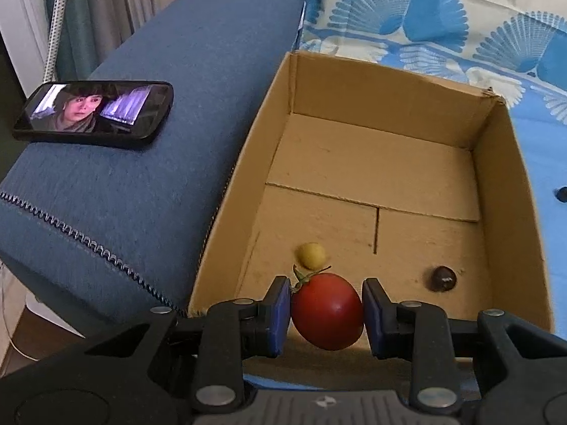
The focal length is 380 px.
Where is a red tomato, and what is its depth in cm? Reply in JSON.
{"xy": [326, 307], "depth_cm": 13.8}
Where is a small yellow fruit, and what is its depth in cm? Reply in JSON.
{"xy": [312, 257], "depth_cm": 36.5}
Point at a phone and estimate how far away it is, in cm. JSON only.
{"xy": [115, 113], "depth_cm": 28.1}
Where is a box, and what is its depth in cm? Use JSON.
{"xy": [399, 170], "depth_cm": 47.3}
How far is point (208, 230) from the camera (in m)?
0.35
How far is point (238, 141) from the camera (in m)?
0.40
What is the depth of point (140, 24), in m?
0.80
